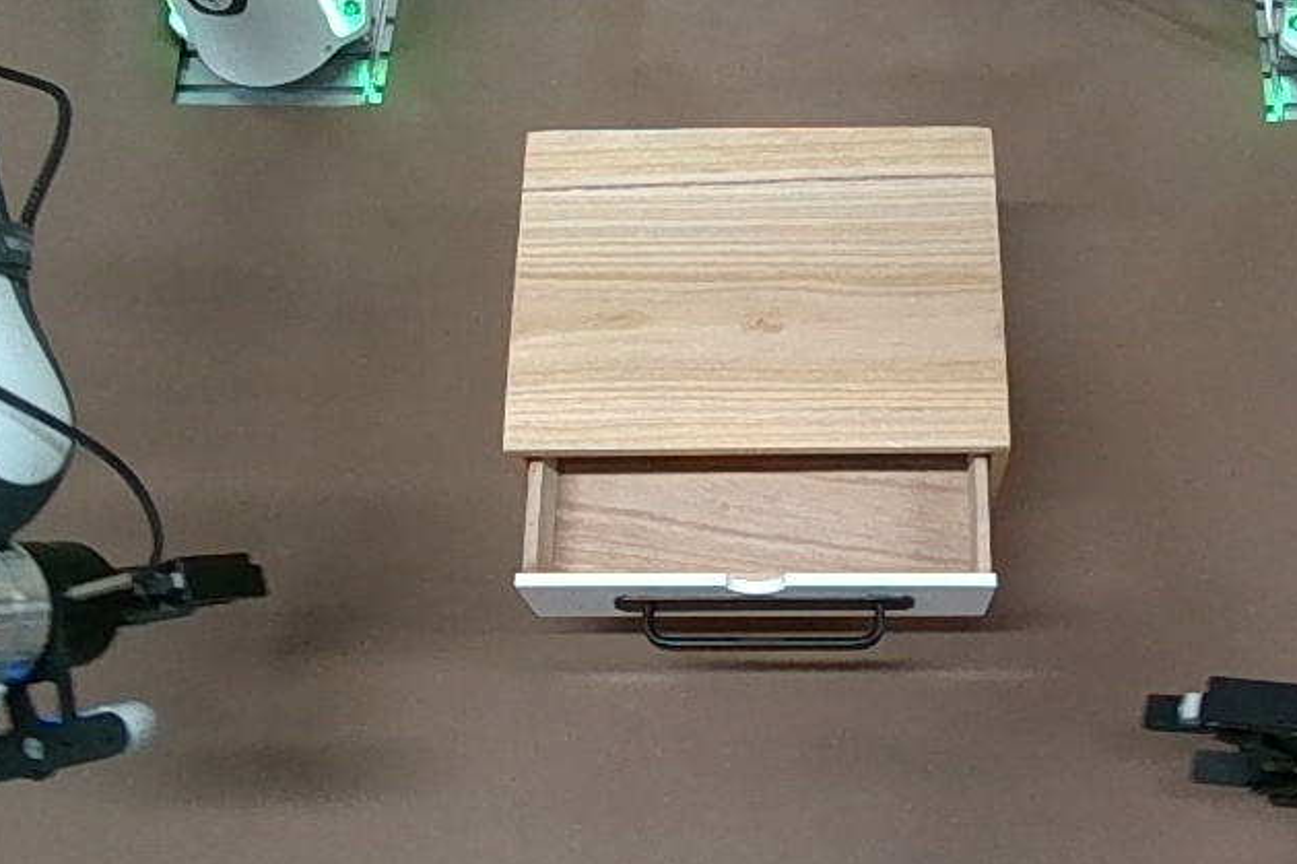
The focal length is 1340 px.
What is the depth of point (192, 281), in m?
1.208
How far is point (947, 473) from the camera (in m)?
0.997
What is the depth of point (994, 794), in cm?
105.5
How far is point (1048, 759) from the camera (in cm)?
106.3
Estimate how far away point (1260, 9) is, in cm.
130.1
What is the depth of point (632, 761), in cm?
106.7
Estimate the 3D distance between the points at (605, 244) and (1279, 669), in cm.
62.5
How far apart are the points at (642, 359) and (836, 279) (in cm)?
14.9
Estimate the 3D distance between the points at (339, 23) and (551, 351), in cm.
55.6
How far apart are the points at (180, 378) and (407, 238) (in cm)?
23.2
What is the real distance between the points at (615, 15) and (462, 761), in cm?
72.4
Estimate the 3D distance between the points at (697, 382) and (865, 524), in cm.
16.4
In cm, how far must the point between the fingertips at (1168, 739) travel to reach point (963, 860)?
24.9
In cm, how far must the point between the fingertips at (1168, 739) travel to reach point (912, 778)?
26.4
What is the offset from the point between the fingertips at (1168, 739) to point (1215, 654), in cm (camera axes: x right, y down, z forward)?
10.3, -3.6, 24.3
